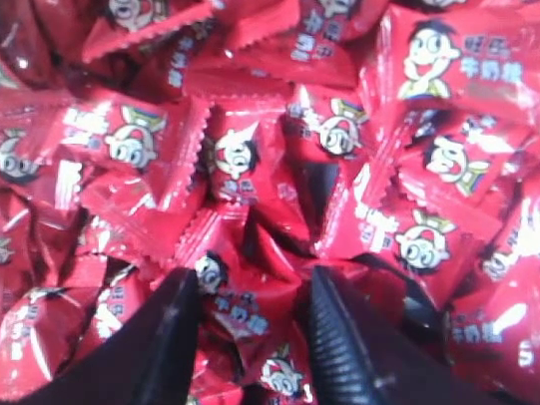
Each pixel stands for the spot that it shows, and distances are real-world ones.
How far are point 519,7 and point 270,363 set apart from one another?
0.10 meters

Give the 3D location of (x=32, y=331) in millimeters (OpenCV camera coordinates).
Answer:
(-63, 34, 133)

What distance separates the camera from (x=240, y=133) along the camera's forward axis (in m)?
0.12

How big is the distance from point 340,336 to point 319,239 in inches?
1.81

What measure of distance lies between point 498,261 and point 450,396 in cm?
6.1

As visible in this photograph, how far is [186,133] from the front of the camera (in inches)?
4.75

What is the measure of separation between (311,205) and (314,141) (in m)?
0.02

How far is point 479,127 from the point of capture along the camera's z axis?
110 mm

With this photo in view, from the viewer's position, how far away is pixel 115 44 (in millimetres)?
108

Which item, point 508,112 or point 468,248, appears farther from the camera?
point 468,248

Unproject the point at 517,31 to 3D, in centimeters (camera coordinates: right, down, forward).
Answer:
(5.0, -3.5, 10.0)

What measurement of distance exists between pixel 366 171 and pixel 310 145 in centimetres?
1.6

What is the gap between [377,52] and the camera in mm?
113

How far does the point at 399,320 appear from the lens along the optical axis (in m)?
0.13

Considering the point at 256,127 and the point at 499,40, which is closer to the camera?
the point at 499,40

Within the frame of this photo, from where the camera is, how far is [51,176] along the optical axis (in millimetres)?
129

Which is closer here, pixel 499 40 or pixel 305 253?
pixel 499 40

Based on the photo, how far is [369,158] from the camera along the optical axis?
125mm

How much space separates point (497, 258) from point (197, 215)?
76 millimetres

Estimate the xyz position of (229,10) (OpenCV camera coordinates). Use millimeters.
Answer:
(-9, -42, 105)

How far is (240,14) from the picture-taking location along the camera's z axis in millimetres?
107
